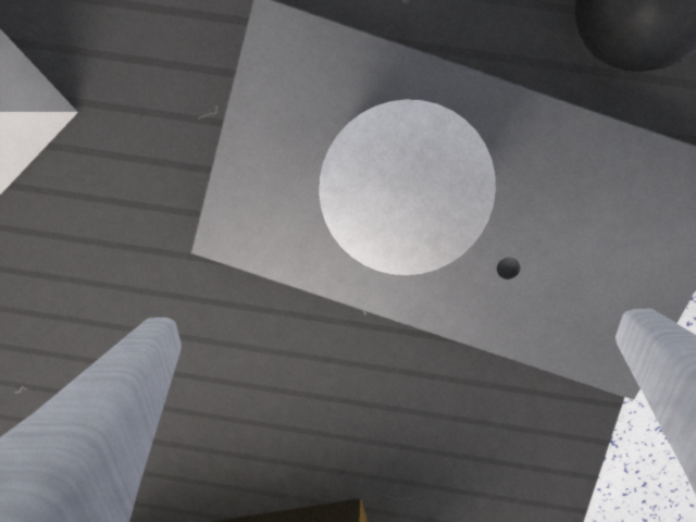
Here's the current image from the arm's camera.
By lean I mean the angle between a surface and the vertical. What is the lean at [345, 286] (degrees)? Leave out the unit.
90
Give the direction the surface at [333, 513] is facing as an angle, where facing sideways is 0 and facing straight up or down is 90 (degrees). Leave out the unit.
0
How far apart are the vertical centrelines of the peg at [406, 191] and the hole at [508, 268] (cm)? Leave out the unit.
5
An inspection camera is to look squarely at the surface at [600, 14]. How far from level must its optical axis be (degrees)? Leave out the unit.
26
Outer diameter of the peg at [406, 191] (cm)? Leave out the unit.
4
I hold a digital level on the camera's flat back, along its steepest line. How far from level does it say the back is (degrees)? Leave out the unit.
16
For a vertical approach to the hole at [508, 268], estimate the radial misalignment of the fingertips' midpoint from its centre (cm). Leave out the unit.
4
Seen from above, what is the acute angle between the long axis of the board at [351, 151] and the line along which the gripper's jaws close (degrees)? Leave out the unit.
19
